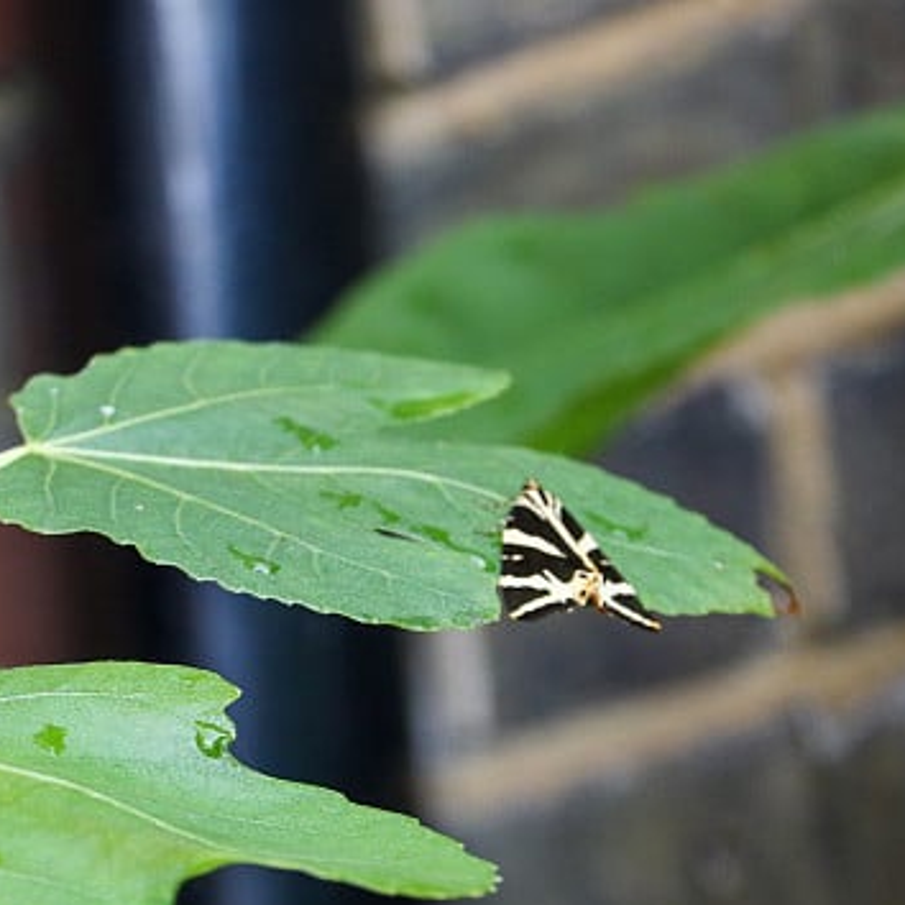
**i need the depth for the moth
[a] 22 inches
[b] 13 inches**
a

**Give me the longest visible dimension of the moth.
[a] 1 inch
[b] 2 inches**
a

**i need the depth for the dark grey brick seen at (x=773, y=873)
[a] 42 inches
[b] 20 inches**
a

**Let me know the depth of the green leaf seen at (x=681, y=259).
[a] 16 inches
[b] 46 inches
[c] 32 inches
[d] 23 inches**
c

